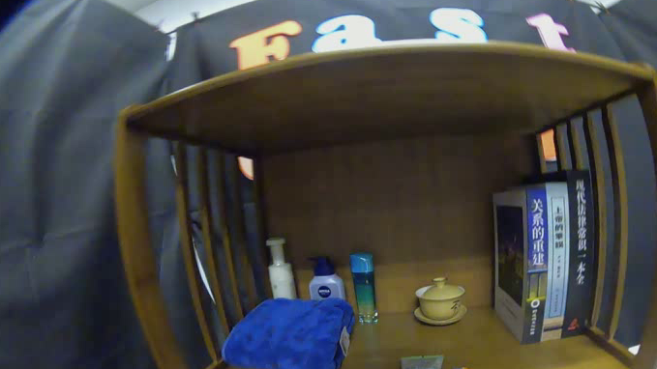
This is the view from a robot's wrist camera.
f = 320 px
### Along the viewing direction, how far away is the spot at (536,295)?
13.4 inches

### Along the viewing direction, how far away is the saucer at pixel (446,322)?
17.9 inches

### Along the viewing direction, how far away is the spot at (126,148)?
12.1 inches

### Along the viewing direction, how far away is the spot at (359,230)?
23.6 inches

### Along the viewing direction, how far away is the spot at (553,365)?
10.2 inches

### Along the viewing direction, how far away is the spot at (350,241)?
23.6 inches

